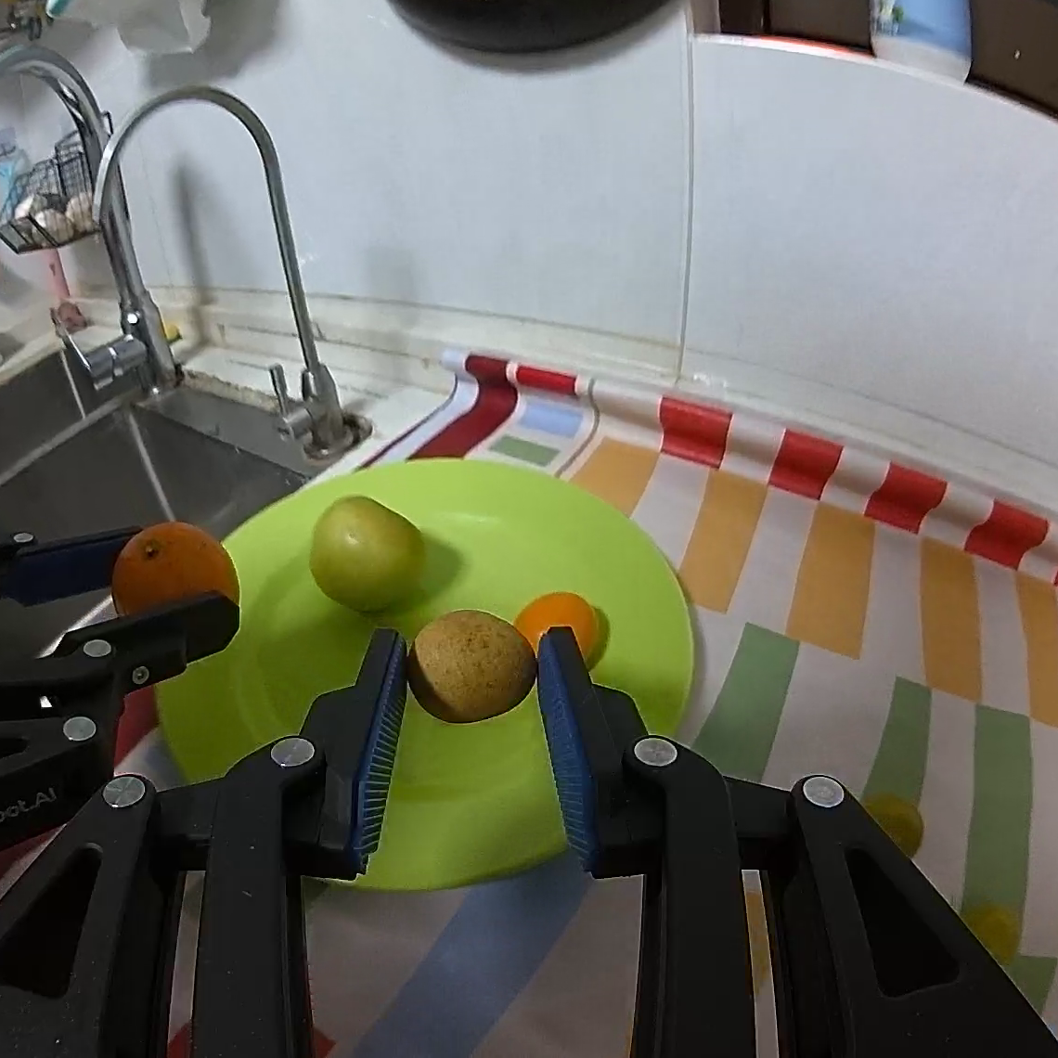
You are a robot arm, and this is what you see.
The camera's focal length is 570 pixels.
When passing the yellow-green round fruit near (893, 812) over to the green apple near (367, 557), does the object travel leftward in the photo? -> yes
Suppose I rotate this shot 90° clockwise to make it portrait. Will the yellow-green round fruit near (893, 812) sit lower or higher in the frame than the green apple? -> lower
With y measured upward from the image's bottom edge, is the y of the green apple greater than the y of the yellow-green round fruit near (893, 812)? -> yes
